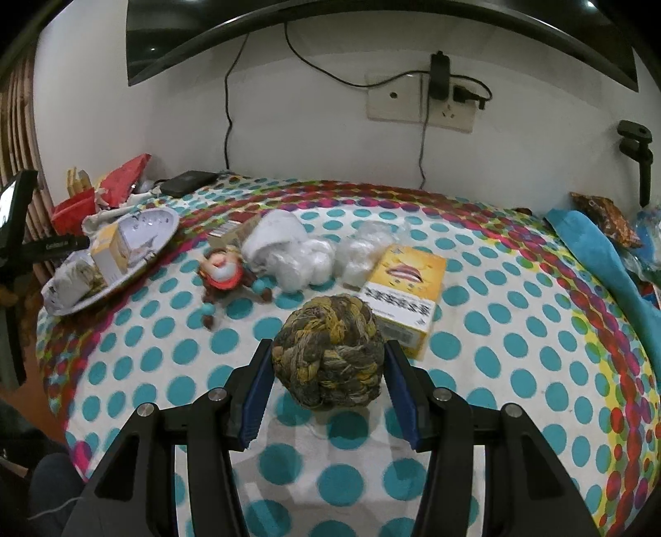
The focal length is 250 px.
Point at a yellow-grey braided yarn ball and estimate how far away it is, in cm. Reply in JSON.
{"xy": [328, 351], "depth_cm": 10.0}
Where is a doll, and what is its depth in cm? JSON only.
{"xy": [223, 269], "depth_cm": 18.1}
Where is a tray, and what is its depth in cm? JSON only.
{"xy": [155, 225], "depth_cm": 34.3}
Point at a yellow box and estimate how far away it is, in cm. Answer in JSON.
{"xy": [407, 289], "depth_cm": 16.9}
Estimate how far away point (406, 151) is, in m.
0.367
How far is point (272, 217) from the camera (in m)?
0.232
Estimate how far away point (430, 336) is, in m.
0.173
